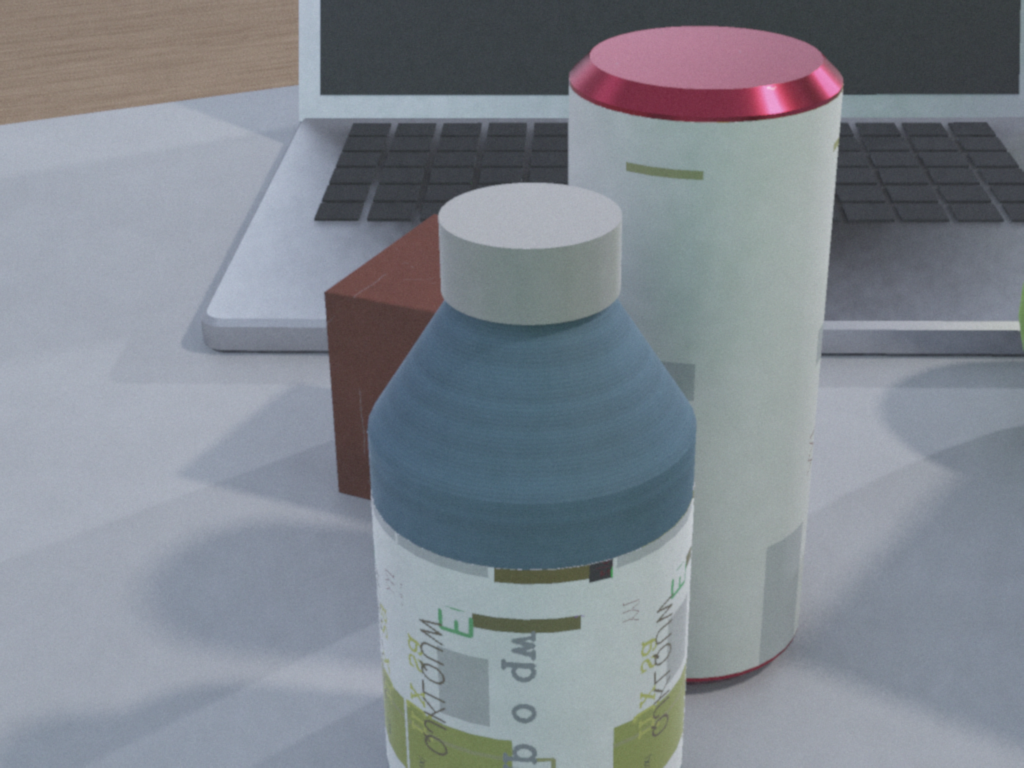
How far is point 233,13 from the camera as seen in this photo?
13.076 ft

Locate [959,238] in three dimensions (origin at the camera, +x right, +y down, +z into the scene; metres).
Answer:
(0.154, -0.050, 0.548)

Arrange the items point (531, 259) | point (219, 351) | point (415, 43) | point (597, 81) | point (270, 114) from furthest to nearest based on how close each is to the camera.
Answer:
point (270, 114) > point (415, 43) > point (219, 351) > point (597, 81) > point (531, 259)

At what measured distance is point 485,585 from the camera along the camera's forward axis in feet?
0.855

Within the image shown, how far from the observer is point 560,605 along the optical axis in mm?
261

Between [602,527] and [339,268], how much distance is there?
0.290 metres

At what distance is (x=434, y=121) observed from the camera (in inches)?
26.47

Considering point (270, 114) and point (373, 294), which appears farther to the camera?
point (270, 114)

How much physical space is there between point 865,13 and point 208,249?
29.3 cm

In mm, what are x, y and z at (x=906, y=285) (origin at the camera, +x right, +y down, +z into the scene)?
(127, -32, 513)

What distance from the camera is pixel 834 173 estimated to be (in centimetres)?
31.0

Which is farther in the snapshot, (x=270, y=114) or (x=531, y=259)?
(x=270, y=114)

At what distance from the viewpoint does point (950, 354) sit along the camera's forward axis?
0.491 metres

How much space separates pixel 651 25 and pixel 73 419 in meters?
0.322

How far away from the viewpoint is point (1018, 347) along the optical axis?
489mm

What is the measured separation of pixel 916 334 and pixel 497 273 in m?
0.269

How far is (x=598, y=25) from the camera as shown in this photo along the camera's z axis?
67.2 cm

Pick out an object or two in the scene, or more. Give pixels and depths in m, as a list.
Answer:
- bottle (532, 504): 0.253 m
